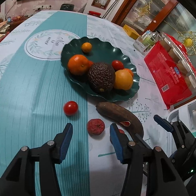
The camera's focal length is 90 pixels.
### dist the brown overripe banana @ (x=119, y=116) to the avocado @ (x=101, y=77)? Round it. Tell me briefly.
Somewhere around 9 centimeters.

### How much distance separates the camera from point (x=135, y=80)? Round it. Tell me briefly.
Maybe 27 centimeters.

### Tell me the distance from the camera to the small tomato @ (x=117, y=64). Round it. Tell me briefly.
Looks like 25 centimeters.

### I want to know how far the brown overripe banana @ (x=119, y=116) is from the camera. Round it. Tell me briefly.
18 centimeters, roughly.

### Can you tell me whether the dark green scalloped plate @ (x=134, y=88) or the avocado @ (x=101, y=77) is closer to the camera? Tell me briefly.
Should be the avocado.

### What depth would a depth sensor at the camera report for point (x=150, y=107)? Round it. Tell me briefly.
29 centimeters.

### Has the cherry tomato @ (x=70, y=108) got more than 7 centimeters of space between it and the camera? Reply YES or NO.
YES.

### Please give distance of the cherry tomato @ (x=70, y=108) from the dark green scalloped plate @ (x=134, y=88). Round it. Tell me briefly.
Best guess: 19 centimeters.

